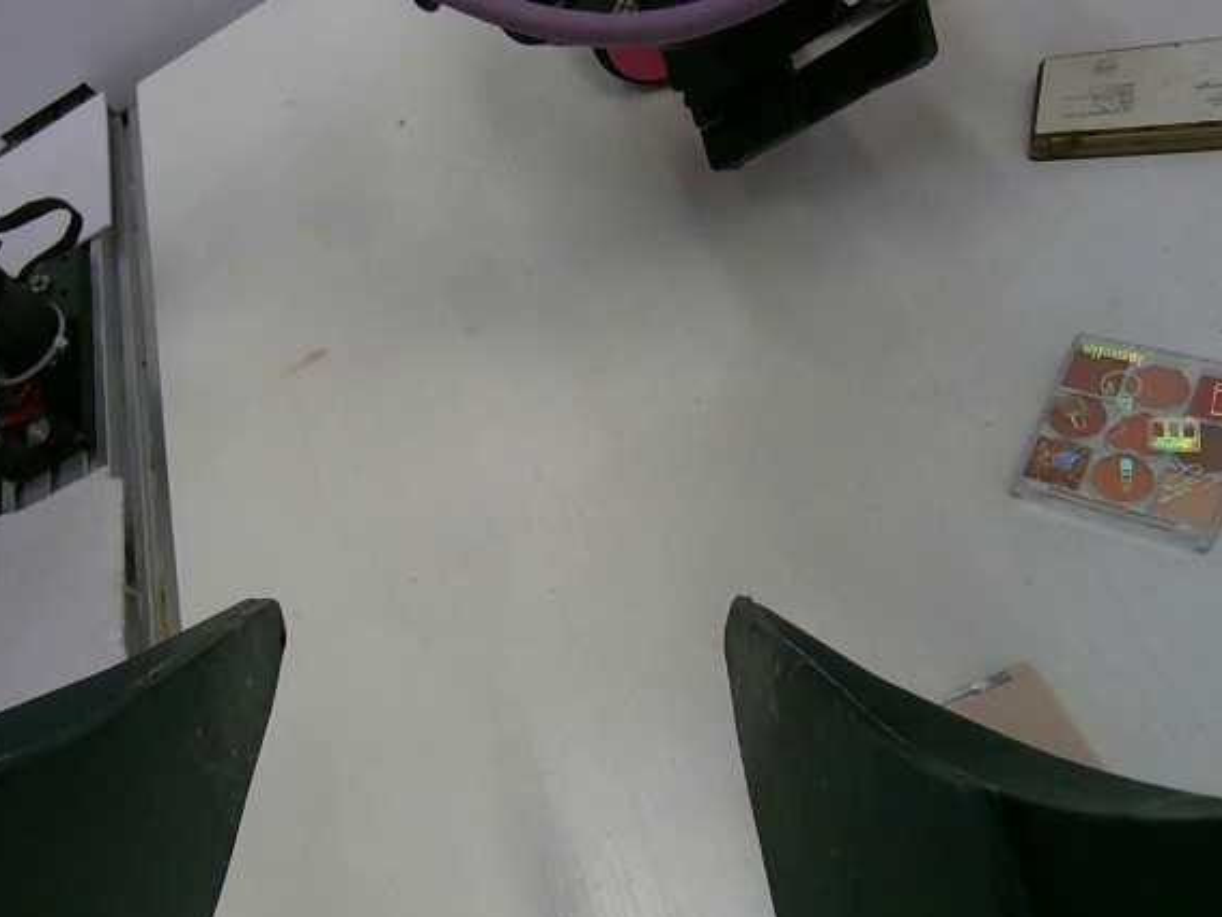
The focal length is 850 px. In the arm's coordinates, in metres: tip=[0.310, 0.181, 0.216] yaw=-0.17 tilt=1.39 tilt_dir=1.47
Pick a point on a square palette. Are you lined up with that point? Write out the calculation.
Square palette: pixel (1139, 438)
Going straight down, the gripper lands at: (697, 810)
Error right in the picture: about 0.177 m
Error up in the picture: about 0.121 m
Picture right, in the arm's axes = (cos(yaw), sin(yaw)) = (cos(-0.17), sin(-0.17)) = (0.986, -0.169)
Picture up, in the arm's axes = (-sin(yaw), cos(yaw)) = (0.169, 0.986)
Move = error right * picture right + error up * picture up = 0.177 * (0.986, -0.169) + 0.121 * (0.169, 0.986) = (0.195, 0.089) m
New position = tip + move = (0.310, 0.181) + (0.195, 0.089) = (0.505, 0.270) m
Distance to move = sqrt(0.195^2 + 0.089^2) = 0.214 m
Lined up (within 0.02 m)? 0.214 >= 0.02, so no
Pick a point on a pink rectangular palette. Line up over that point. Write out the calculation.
Pink rectangular palette: pixel (1022, 707)
Going straight down, the gripper lands at: (697, 810)
Error right in the picture: about 0.115 m
Error up in the picture: about 0.025 m
Picture right, in the arm's axes = (cos(yaw), sin(yaw)) = (cos(-0.17), sin(-0.17)) = (0.986, -0.169)
Picture up, in the arm's axes = (-sin(yaw), cos(yaw)) = (0.169, 0.986)
Move = error right * picture right + error up * picture up = 0.115 * (0.986, -0.169) + 0.025 * (0.169, 0.986) = (0.118, 0.005) m
New position = tip + move = (0.310, 0.181) + (0.118, 0.005) = (0.428, 0.186) m
Distance to move = sqrt(0.118^2 + 0.005^2) = 0.118 m
Already lined up (within 0.02 m)? 0.118 >= 0.02, so no
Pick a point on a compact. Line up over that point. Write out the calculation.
Compact: pixel (1139, 97)
Going straight down, the gripper lands at: (697, 810)
Error right in the picture: about 0.218 m
Error up in the picture: about 0.278 m
Picture right, in the arm's axes = (cos(yaw), sin(yaw)) = (cos(-0.17), sin(-0.17)) = (0.986, -0.169)
Picture up, in the arm's axes = (-sin(yaw), cos(yaw)) = (0.169, 0.986)
Move = error right * picture right + error up * picture up = 0.218 * (0.986, -0.169) + 0.278 * (0.169, 0.986) = (0.262, 0.237) m
New position = tip + move = (0.310, 0.181) + (0.262, 0.237) = (0.572, 0.418) m
Distance to move = sqrt(0.262^2 + 0.237^2) = 0.353 m
Already lined up (within 0.02 m)? 0.353 >= 0.02, so no
